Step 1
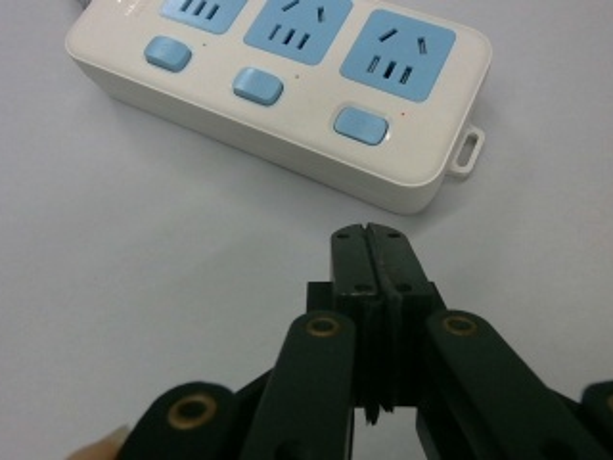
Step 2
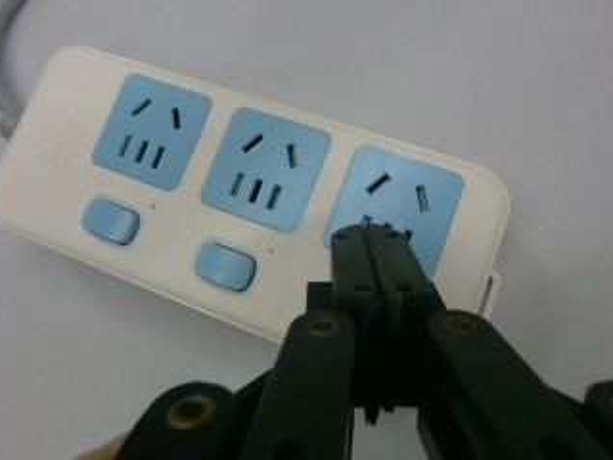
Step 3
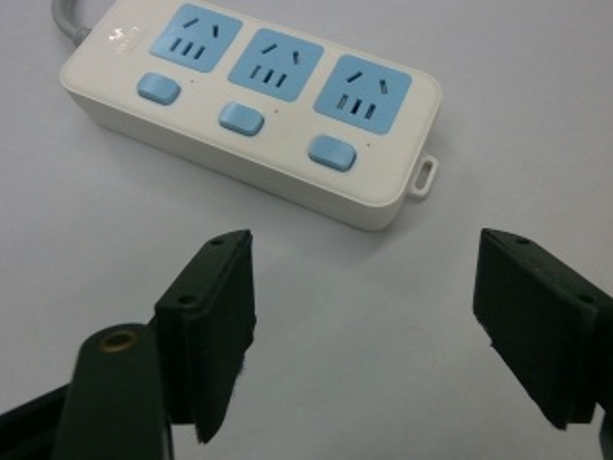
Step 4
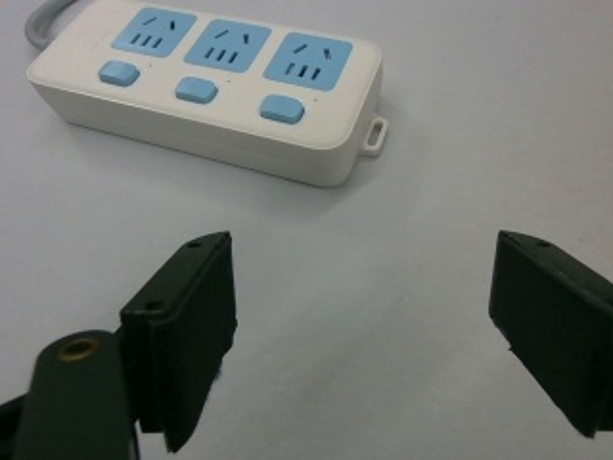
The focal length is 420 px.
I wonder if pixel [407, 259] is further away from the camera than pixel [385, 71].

No.

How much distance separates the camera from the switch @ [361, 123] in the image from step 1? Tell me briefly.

About 0.144 m from the camera.

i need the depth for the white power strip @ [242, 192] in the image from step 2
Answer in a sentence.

The white power strip @ [242, 192] in the image from step 2 sits about 0.131 m away.

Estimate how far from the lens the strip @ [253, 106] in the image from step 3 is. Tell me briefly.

Maybe 0.179 m.

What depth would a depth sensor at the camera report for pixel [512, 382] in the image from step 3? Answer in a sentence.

It's 0.159 m away.

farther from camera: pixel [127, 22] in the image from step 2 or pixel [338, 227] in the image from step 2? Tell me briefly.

Looks like pixel [127, 22] in the image from step 2.

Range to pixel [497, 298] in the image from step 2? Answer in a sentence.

That's 0.141 m.

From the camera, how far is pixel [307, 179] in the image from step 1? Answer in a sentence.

Pixel [307, 179] in the image from step 1 sits about 0.174 m away.

